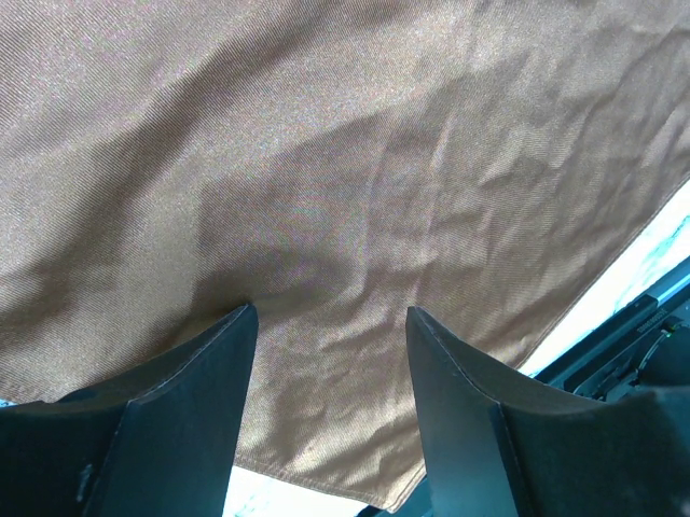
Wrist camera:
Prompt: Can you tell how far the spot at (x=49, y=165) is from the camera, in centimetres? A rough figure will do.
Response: approx. 10 centimeters

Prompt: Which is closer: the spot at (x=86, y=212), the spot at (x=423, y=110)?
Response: the spot at (x=86, y=212)

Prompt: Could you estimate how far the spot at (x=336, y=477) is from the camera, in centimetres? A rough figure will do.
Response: approx. 22 centimeters

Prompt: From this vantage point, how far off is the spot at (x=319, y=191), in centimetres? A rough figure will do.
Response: approx. 14 centimeters

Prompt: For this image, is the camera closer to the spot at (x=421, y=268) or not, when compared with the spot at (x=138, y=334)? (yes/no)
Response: no

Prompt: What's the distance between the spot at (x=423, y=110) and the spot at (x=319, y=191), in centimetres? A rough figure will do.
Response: approx. 5 centimeters

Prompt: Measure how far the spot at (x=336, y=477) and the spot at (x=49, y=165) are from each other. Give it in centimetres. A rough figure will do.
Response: approx. 20 centimeters

